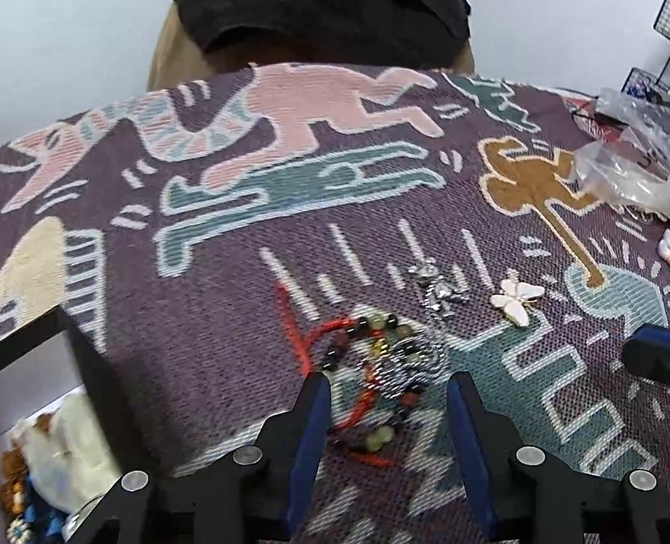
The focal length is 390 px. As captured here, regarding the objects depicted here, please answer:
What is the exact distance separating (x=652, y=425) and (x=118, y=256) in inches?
14.46

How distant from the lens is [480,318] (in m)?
0.22

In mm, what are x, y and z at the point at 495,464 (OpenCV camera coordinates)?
(34, 43, 72)

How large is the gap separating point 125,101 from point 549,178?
42.2 centimetres

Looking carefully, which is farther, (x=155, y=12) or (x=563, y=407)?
(x=155, y=12)

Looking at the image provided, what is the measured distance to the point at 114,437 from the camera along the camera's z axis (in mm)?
116

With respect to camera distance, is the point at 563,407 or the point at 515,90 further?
the point at 515,90

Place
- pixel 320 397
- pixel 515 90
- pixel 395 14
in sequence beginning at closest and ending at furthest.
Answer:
pixel 320 397, pixel 515 90, pixel 395 14

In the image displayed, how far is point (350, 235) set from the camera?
253 millimetres

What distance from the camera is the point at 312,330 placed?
0.681 feet

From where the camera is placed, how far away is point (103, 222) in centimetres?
24.7

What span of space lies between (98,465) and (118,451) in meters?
0.02

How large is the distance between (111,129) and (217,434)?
11.78 inches

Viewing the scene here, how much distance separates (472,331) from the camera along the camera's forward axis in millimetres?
214

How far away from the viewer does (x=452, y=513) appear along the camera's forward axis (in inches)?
5.85

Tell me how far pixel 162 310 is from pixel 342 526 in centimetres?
14.9

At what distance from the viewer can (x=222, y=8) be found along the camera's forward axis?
40.9 centimetres

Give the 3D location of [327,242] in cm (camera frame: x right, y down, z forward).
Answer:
(-0.5, -1.9, 24.8)

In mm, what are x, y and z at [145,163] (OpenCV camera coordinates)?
(-163, -91, 290)

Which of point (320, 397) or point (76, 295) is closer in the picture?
point (320, 397)

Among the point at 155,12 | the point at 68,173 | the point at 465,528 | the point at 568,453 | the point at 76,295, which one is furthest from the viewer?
the point at 155,12

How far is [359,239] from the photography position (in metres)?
0.25

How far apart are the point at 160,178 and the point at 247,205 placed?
0.08 m
